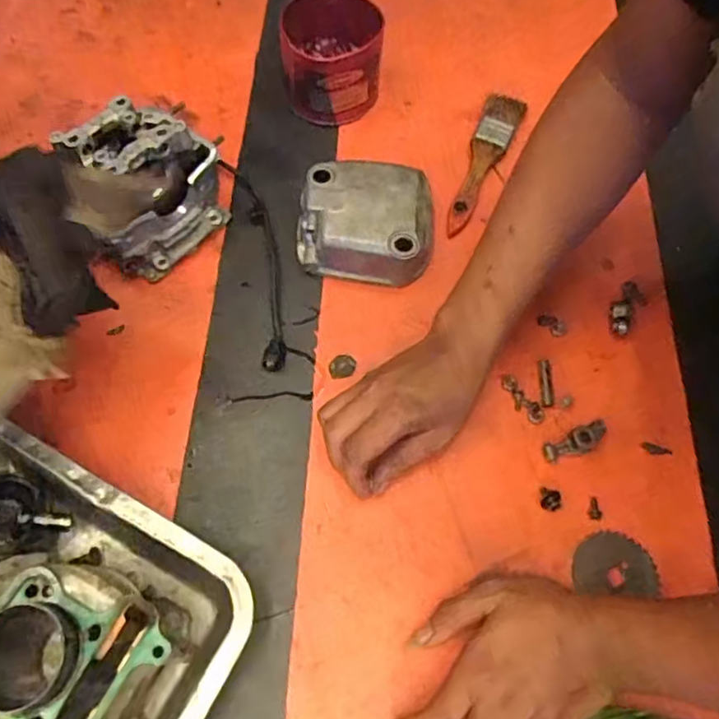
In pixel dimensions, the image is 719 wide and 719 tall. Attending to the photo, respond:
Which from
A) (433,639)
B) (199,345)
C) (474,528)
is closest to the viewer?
(433,639)

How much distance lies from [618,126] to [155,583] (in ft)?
1.507

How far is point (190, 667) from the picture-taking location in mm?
414

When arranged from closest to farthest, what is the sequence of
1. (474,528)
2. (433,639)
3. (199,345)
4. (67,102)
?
(433,639) → (474,528) → (199,345) → (67,102)

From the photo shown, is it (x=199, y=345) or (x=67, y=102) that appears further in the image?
(x=67, y=102)

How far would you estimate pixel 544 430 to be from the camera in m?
0.498

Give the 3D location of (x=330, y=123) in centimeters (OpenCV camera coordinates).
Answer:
(-3.1, -24.5, 62.4)

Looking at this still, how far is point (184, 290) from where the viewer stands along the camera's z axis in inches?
21.00

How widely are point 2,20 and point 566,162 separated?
0.668 m

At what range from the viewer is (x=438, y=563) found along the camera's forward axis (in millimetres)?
456

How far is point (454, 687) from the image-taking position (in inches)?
15.50

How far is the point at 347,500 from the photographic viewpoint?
0.469m

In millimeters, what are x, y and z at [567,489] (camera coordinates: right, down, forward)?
(160, 100, 481)

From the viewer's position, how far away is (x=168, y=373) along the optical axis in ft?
1.670

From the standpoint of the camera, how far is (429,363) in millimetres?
450

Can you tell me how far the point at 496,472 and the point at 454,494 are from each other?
38 millimetres

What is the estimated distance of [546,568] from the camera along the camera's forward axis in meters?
0.456

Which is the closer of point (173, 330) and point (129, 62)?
point (173, 330)

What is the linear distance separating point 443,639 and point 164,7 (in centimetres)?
71.9

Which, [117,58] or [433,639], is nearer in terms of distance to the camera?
[433,639]

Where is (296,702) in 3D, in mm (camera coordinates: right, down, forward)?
(-42, 228, 414)

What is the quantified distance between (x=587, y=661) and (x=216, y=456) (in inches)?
11.43

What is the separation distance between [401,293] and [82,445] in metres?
0.294
